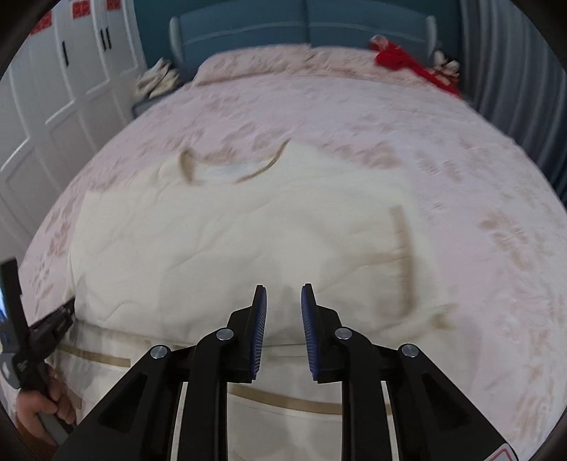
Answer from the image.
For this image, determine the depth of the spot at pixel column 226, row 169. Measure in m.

Approximately 0.345 m

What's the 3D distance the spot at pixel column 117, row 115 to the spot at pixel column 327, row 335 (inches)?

Approximately 73.8 in

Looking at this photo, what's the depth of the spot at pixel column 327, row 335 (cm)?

Approximately 7.7 cm

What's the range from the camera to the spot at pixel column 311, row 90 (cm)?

Approximately 64.6 cm

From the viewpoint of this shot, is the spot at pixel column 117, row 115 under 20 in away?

No

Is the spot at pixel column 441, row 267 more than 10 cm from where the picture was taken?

Yes

